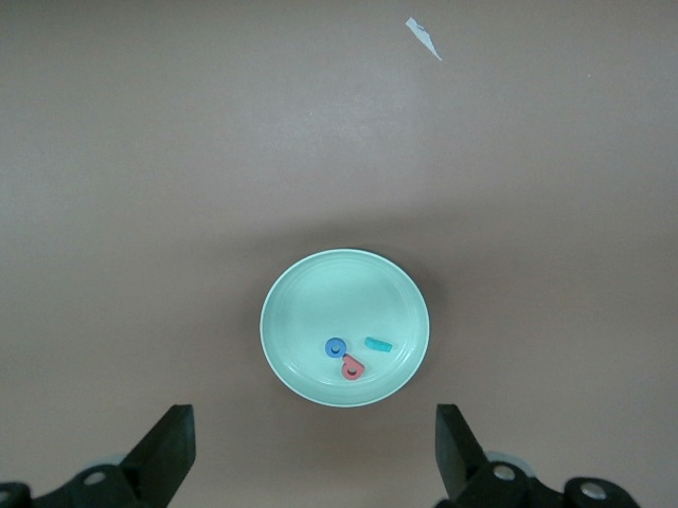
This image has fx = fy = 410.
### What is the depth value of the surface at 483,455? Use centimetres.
11.5 cm

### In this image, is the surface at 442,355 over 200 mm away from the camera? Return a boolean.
True

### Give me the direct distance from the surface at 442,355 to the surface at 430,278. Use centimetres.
10.0 cm

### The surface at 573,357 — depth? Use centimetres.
51.0 cm

